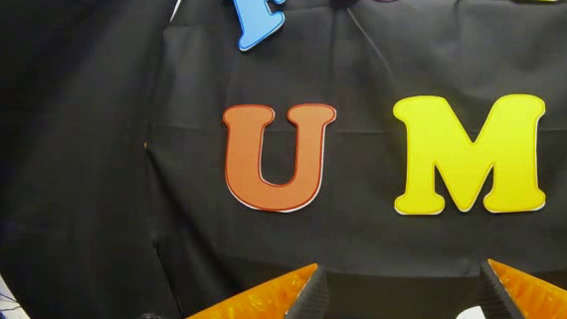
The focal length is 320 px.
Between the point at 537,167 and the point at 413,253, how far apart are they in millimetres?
344

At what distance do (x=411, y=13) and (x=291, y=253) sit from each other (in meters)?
0.698

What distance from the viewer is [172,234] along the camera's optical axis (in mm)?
860

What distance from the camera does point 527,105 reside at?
19.59 inches

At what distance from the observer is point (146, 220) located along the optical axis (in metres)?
0.839

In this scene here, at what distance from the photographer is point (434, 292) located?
0.596 metres

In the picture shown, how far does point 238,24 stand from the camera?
829 mm

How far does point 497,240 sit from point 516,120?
30.2cm

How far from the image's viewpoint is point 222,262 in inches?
32.40

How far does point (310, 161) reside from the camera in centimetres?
70.9

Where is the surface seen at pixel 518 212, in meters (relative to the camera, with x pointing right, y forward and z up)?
(0.472, 0.518, -0.140)

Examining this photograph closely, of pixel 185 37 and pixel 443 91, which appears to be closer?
pixel 443 91

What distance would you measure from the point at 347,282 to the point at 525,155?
0.513 metres

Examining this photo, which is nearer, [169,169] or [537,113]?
[537,113]

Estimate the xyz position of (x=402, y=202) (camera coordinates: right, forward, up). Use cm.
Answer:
(24.1, 62.1, -10.4)

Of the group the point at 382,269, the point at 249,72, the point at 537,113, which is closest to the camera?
the point at 537,113

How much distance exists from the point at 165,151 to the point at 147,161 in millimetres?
70

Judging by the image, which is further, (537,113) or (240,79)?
(240,79)

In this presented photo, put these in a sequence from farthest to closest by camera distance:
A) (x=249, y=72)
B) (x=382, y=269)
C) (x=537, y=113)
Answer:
(x=249, y=72)
(x=382, y=269)
(x=537, y=113)

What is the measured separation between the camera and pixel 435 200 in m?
0.592

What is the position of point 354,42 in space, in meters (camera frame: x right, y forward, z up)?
(0.150, 0.677, 0.307)

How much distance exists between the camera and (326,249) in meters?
0.695

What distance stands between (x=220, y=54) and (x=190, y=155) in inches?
12.40
